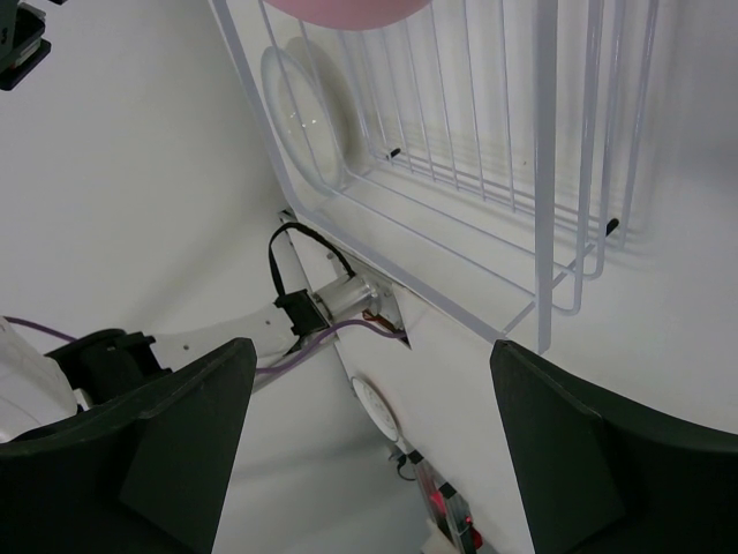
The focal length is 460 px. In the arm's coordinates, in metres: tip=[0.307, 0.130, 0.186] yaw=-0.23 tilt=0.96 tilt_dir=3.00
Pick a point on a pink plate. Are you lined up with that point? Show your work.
Pink plate: pixel (364, 16)
Going straight down, the gripper lands at: (707, 135)
Offset right in the image ≈ -0.097 m
Offset up in the image ≈ 0.053 m
Image right, in the arm's axes = (cos(yaw), sin(yaw)) = (cos(-0.23), sin(-0.23)) = (0.974, -0.228)
Image up, in the arm's axes = (-sin(yaw), cos(yaw)) = (0.228, 0.974)
Move = offset right × image right + offset up × image up = -0.097 × (0.974, -0.228) + 0.053 × (0.228, 0.974) = (-0.082, 0.074) m
Goal = tip + move = (0.307, 0.130) + (-0.082, 0.074) = (0.225, 0.204) m
Distance to move = √((-0.082)² + 0.074²) = 0.110 m
Lined up (within 0.02 m)? 0.110 ≥ 0.02, so no
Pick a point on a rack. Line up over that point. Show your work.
Rack: pixel (450, 124)
Going straight down, the gripper lands at: (707, 135)
Offset right in the image ≈ -0.172 m
Offset up in the image ≈ -0.089 m (as if seen from straight overhead; perspective puts the point's pixel above the landing spot)
Image right, in the arm's axes = (cos(yaw), sin(yaw)) = (cos(-0.23), sin(-0.23)) = (0.974, -0.228)
Image up, in the arm's axes = (-sin(yaw), cos(yaw)) = (0.228, 0.974)
Move = offset right × image right + offset up × image up = -0.172 × (0.974, -0.228) + (-0.089) × (0.228, 0.974) = (-0.188, -0.047) m
Goal = tip + move = (0.307, 0.130) + (-0.188, -0.047) = (0.119, 0.083) m
Distance to move = √((-0.188)² + (-0.047)²) = 0.194 m
Lined up already (within 0.02 m)? 0.194 ≥ 0.02, so no
